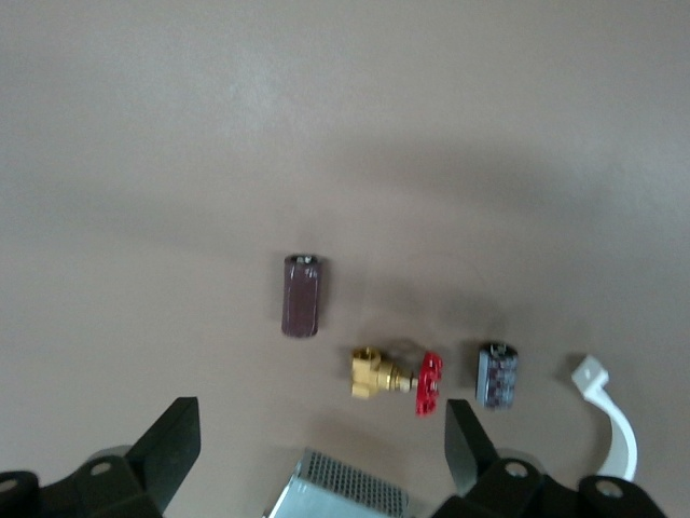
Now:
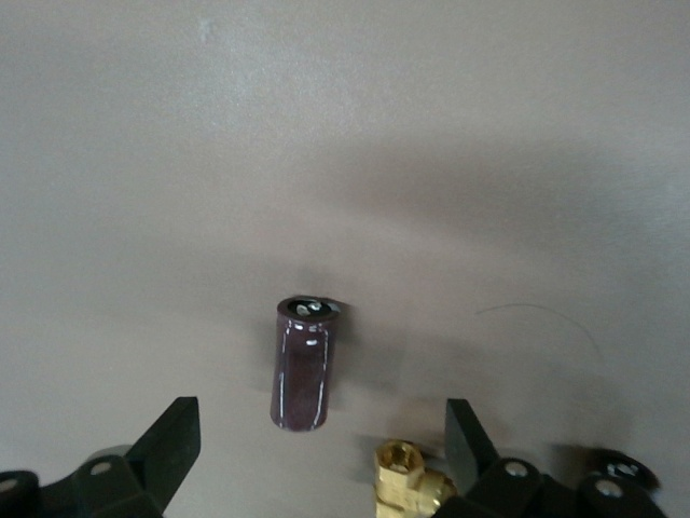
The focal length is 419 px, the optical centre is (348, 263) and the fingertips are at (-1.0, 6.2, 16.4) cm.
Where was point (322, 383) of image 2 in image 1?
[314, 307]
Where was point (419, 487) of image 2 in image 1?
[378, 369]
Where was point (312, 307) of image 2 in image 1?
[306, 259]
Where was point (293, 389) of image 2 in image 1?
[296, 310]
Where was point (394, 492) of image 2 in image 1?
[362, 375]
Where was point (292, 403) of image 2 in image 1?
[295, 319]
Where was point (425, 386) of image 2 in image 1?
[379, 309]
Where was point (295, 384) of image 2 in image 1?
[297, 308]
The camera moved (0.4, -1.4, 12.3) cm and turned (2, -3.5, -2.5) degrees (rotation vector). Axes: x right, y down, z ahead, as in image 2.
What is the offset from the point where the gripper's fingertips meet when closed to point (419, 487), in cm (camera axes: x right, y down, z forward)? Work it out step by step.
In image 1: (378, 369)
Lens distortion: small
Without the rotation = (378, 369) rotated by (-2, 3.5, 2.5) degrees = (399, 387)
Disparity in y = 387 - 487 = -100 px
Pixels from centre = 387 - 263 = 124 px
Depth = (focal length · move down - pixels from centre · move ahead) / disparity = (419 · (-1.4) - 124 · 12.3) / (-100) = (-586.6 - 1525.2) / (-100) = -2111.8 / (-100) = 21.1 cm
Right of the camera = (x - centre x) · depth / focal length = (419 - 348) · 21.1 / 419 = 3.6 cm
Down from the camera = (y - centre y) · depth / focal length = (487 - 263) · 21.1 / 419 = 11.3 cm
From the fingertips = (right, down, depth) - fingertips = (3.6, 11.3, 21.1) - (-1.0, 6.2, 16.4) = (4.6, 5.1, 4.7) cm
Between the fingers? no
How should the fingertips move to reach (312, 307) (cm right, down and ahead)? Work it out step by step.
In image 1: (306, 259)
Lens distortion: small
Without the rotation = (306, 259) rotated by (-2, 3.5, 2.5) degrees = (332, 272)
Disparity in y = 272 - 307 = -35 px
Pixels from centre = 272 - 263 = 9 px
Depth = (focal length · move down - pixels from centre · move ahead) / disparity = (419 · (-1.4) - 9 · 12.3) / (-35) = (-586.6 - 110.7) / (-35) = -697.3 / (-35) = 19.9 cm
Right of the camera = (x - centre x) · depth / focal length = (312 - 348) · 19.9 / 419 = -1.7 cm
Down from the camera = (y - centre y) · depth / focal length = (307 - 263) · 19.9 / 419 = 2.1 cm
From the fingertips = (right, down, depth) - fingertips = (-1.7, 2.1, 19.9) - (-1.0, 6.2, 16.4) = (-0.7, -4.1, 3.5) cm
Between the fingers? no
